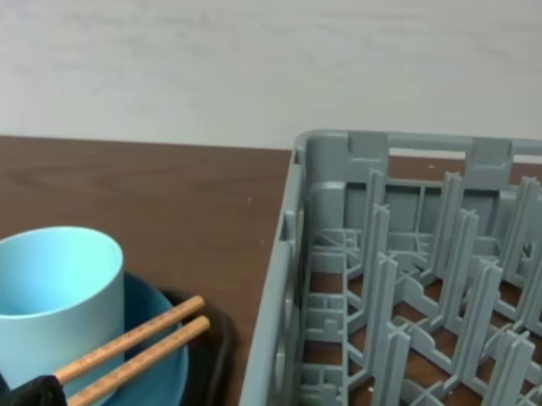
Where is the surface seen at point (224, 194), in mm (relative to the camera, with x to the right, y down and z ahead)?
(-45, -8, 521)

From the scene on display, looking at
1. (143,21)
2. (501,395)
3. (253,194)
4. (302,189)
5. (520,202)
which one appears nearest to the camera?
(501,395)

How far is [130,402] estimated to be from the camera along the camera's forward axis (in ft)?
0.95

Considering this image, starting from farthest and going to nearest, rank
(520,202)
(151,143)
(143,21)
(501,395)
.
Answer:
(151,143)
(143,21)
(520,202)
(501,395)

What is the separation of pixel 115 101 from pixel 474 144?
1.356 ft

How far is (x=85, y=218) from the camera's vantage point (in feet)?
1.58

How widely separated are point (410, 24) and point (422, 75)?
0.06 m

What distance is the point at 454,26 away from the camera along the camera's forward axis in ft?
1.74

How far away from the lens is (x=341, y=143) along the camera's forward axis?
1.313 feet

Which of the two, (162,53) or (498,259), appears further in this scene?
(162,53)

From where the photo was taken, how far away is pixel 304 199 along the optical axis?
35.8 cm

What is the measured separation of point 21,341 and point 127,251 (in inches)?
7.79

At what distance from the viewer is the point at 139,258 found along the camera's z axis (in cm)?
42.6

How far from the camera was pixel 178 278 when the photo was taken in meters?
0.40

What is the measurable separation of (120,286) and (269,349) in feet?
0.35

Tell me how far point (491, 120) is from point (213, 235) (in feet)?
1.12

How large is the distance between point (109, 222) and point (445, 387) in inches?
12.66

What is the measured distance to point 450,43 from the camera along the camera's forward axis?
539mm

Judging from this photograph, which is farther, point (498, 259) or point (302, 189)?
point (498, 259)

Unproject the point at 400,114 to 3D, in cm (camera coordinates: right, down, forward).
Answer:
(14.7, -10.0, 58.1)

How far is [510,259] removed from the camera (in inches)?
15.41

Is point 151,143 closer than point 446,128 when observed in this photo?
No

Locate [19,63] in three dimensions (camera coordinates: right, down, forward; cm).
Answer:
(-28.2, -15.8, 61.4)
